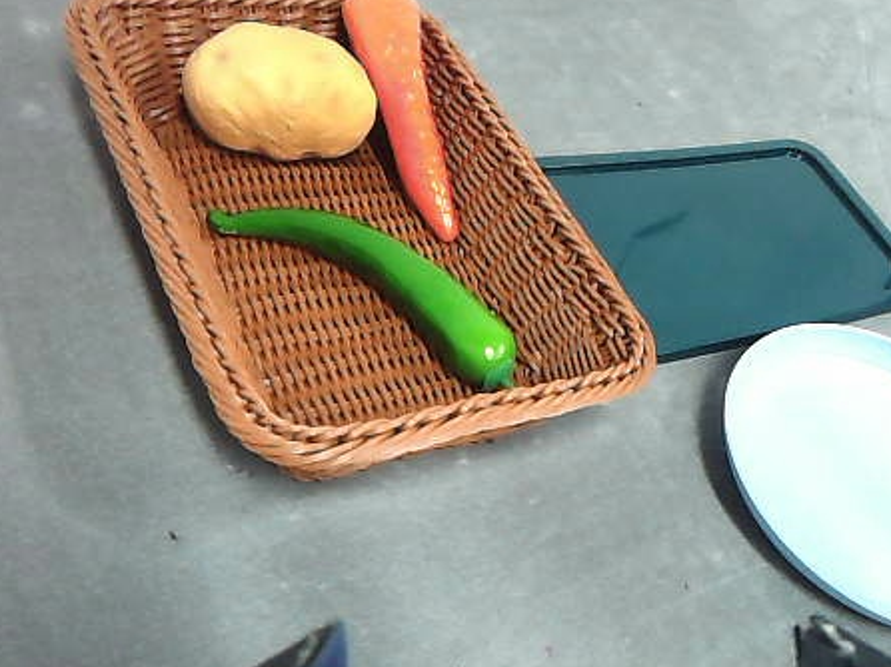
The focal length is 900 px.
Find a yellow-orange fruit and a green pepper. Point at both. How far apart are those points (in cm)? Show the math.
Yellow-orange fruit: at (278, 94), depth ≈ 43.8 cm
Green pepper: at (380, 278), depth ≈ 43.2 cm
Offset in the image plane ≈ 10.2 cm
Depth offset = 43.8 − 43.2 = 0.6 cm
Distance = √(offset in the image plane² + depth offset²) = √(10.2² + 0.6²) = 10.2 cm
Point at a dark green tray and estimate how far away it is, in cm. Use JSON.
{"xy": [734, 234], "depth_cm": 59.6}
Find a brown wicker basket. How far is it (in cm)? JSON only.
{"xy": [580, 286], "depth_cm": 44.1}
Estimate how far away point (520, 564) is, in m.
0.404
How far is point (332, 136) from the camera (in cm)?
46.2
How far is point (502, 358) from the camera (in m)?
0.413
